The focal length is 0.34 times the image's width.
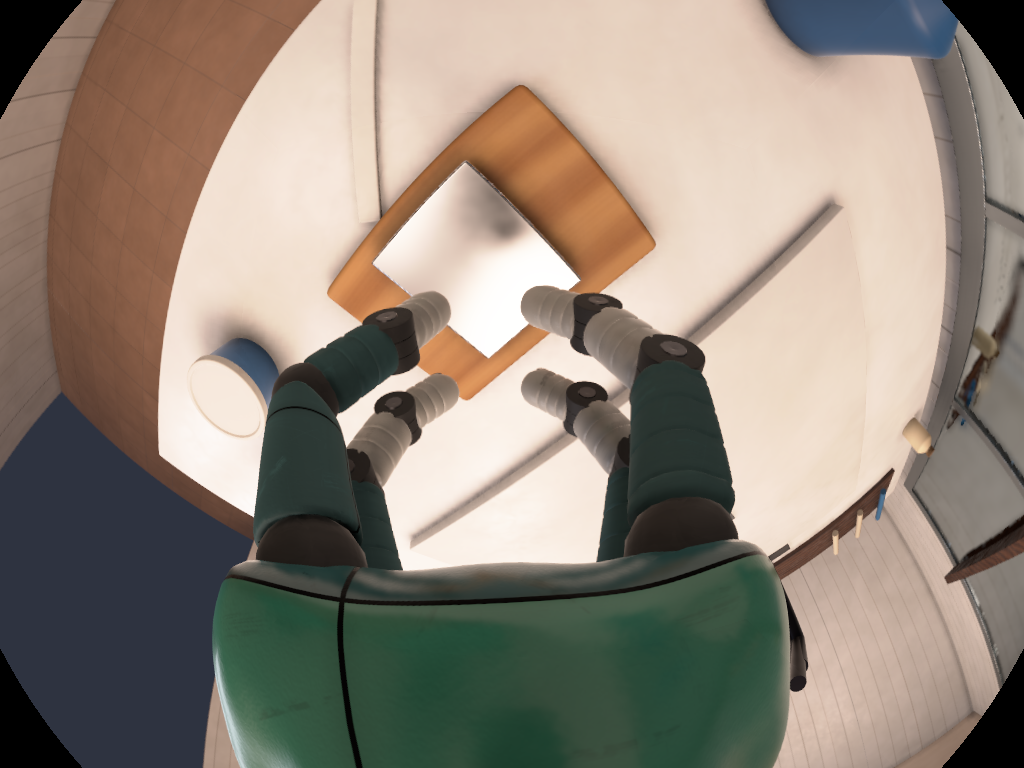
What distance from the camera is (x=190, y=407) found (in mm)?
334

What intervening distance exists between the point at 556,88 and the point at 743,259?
0.24 m

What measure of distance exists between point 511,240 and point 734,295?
0.805ft

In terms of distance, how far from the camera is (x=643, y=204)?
0.25 meters

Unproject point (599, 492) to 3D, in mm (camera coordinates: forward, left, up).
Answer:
(439, -117, -145)

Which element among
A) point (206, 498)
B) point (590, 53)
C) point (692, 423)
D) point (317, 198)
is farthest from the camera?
point (206, 498)

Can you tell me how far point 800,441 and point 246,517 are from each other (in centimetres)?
317.0

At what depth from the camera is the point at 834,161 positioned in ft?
0.67

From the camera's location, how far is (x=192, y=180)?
76.8 centimetres

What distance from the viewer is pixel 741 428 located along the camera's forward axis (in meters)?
0.39

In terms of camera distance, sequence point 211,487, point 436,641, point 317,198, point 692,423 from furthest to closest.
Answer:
point 211,487 → point 317,198 → point 692,423 → point 436,641

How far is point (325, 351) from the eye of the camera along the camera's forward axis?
83 millimetres

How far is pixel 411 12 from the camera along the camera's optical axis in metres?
0.14

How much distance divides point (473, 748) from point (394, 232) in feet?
0.90

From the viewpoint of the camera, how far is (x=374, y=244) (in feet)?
0.78

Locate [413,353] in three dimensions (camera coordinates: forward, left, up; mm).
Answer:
(104, 30, 9)

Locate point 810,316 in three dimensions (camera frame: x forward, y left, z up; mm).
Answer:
(297, -351, 79)

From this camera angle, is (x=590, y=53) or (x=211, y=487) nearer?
(x=590, y=53)

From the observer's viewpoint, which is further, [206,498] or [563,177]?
[206,498]

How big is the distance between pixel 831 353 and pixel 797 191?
0.23 m

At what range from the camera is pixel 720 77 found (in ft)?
0.57

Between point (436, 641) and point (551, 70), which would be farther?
point (551, 70)

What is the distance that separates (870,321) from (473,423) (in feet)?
2.04
